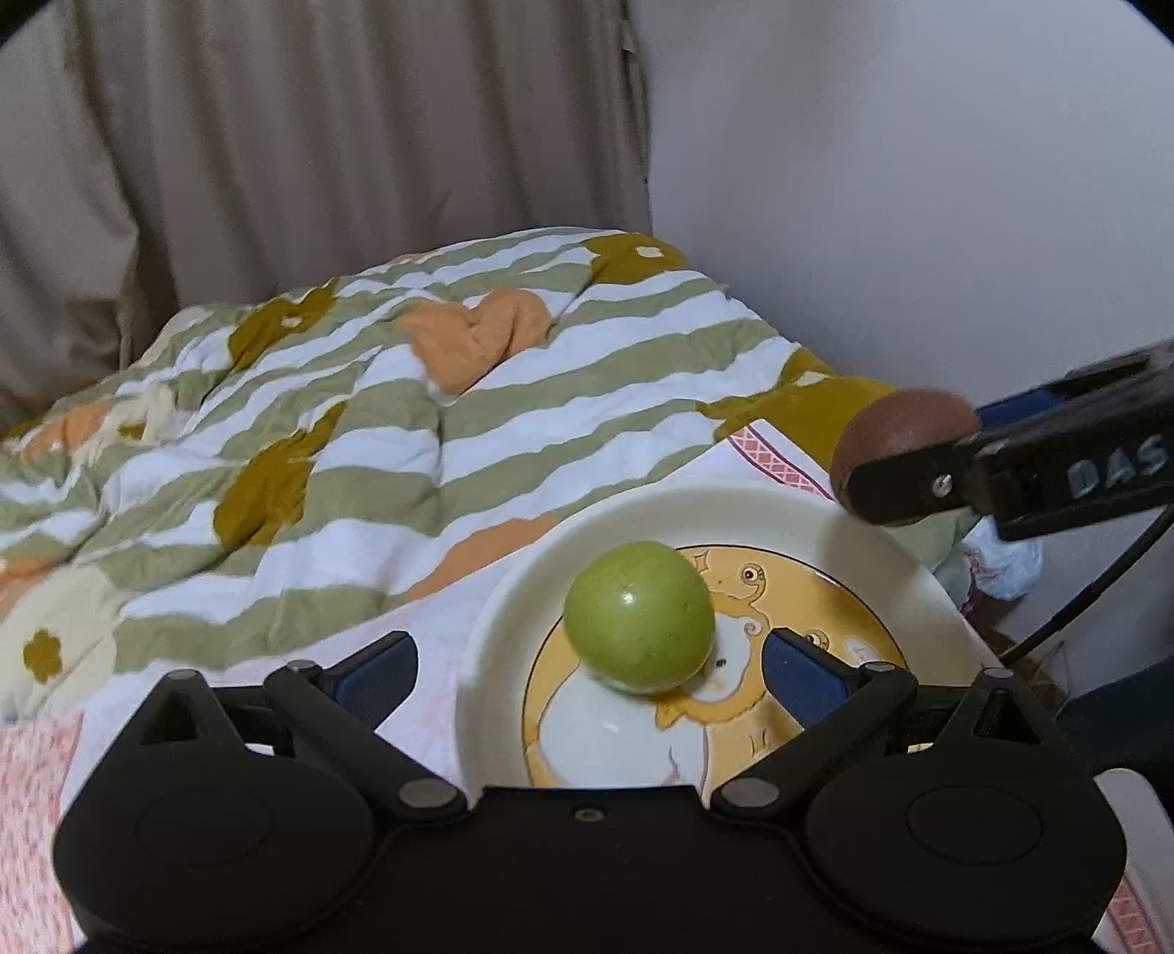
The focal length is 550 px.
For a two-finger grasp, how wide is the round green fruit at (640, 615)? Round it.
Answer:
5 centimeters
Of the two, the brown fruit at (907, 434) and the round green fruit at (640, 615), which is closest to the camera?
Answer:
The brown fruit
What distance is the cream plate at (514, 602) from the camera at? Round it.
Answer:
21 centimeters
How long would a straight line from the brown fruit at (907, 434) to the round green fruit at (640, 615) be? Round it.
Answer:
11 centimeters
